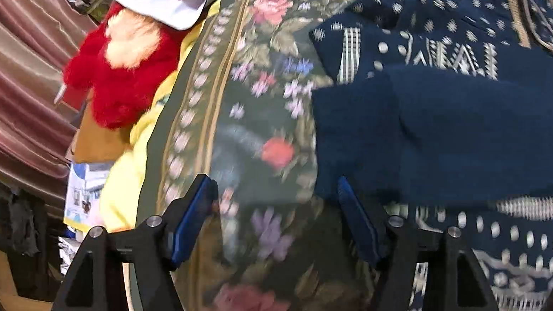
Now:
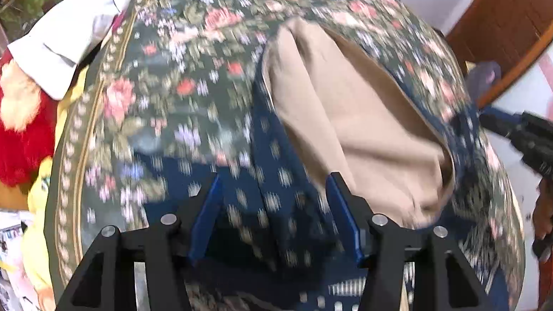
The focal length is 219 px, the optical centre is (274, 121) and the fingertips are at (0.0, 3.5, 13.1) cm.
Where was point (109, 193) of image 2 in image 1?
[267, 87]
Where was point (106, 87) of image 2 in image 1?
[252, 1]
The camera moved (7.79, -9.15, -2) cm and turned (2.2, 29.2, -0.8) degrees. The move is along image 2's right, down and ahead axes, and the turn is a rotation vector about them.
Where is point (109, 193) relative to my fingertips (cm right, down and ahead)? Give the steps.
In image 1: (267, 87)
Lens distortion: too large to triangulate
Estimated depth ≈ 16.1 cm
Right of the camera ≈ -16.3 cm
Down from the camera ≈ 7.0 cm
From the fingertips = (right, down, depth) - fingertips = (-16.3, 7.0, 16.1) - (0.0, 3.5, 13.1) = (-16.3, 3.5, 3.0) cm
Between the fingers? no
